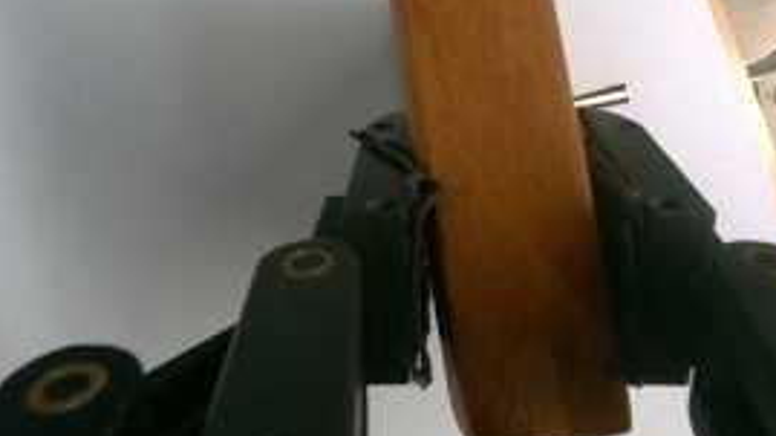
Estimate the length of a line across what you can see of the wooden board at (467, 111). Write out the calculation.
True size ≈ 2.3 cm
Opposite edges: (411, 121), (570, 93)
Size in the image = √((570 − 411)² + (121 − 93)²) = 161 px
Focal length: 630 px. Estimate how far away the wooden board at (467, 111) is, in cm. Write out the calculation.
Depth = focal length × true size ÷ size in the image = 630 × 2.3 ÷ 161 = 9.0 cm
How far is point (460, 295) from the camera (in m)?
0.084
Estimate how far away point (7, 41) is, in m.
0.163
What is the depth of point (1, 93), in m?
0.160
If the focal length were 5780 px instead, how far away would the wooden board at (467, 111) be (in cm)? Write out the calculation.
Depth = focal length × true size ÷ size in the image = 5780 × 2.3 ÷ 161 = 82.6 cm
